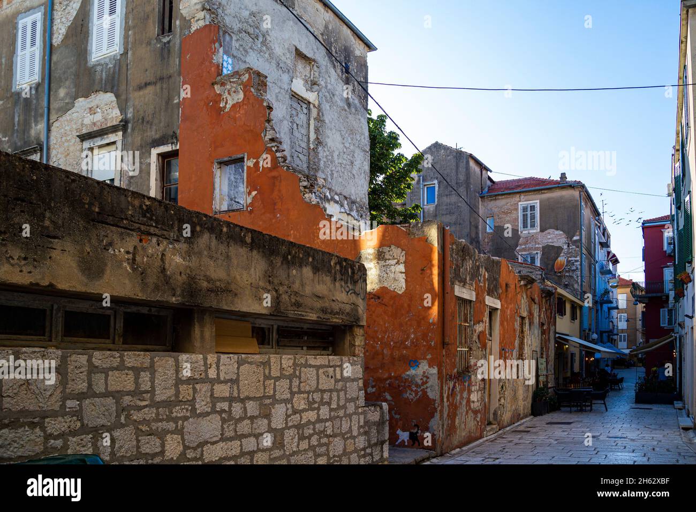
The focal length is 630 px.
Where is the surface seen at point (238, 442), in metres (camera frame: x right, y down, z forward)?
(-0.96, 1.62, 5.54)

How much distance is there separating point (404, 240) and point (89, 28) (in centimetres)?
889

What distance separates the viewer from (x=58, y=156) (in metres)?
14.3

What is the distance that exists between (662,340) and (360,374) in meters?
22.1

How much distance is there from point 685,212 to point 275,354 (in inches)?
562

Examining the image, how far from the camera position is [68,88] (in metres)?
14.3

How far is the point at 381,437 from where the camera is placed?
814 cm

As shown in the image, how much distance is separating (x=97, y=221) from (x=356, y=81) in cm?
1398

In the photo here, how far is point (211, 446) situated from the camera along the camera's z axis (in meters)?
5.19

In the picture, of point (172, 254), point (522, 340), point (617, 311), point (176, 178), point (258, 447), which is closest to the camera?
point (172, 254)

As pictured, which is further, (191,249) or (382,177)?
(382,177)

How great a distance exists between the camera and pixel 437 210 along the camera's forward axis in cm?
3262

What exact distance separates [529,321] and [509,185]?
16515 millimetres

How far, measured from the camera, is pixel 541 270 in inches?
1078

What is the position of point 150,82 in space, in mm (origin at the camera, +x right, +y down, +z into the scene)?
(-4065, -3559, 13047)

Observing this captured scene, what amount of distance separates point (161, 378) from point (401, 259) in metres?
6.71

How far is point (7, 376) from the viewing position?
11.9ft

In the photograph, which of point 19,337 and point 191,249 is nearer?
point 19,337

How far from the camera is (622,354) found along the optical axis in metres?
24.7

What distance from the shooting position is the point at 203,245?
5246mm

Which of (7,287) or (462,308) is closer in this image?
(7,287)

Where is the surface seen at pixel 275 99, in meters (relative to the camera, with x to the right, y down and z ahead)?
(-1.61, -3.47, 14.06)

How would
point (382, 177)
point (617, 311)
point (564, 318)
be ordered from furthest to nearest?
point (617, 311)
point (564, 318)
point (382, 177)
